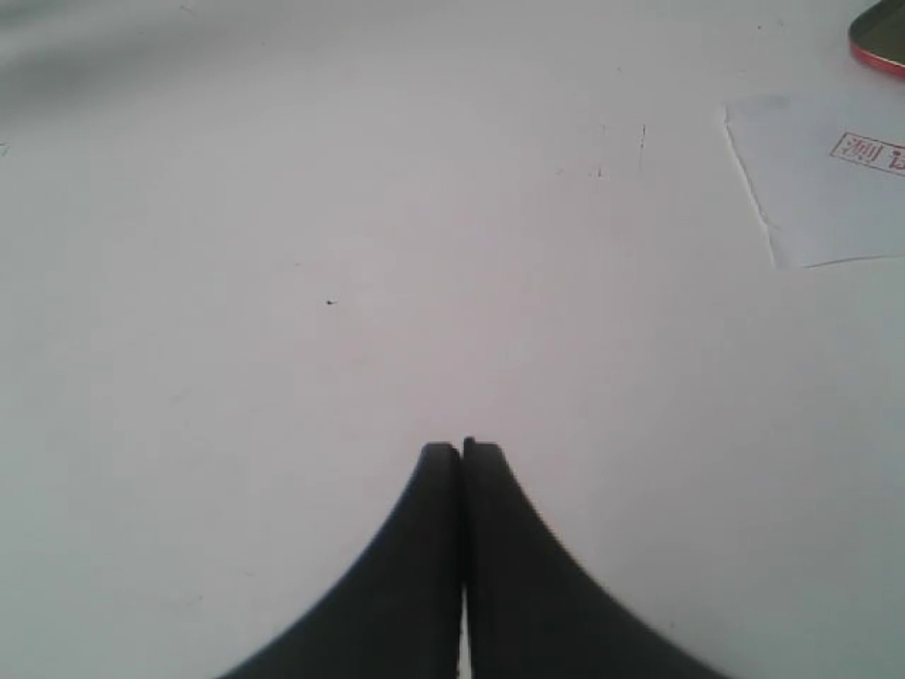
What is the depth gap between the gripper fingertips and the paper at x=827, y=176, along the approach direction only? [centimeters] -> Around 24.9 centimeters forward.
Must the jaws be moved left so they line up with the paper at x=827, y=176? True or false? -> False
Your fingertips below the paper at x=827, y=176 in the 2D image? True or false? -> True.
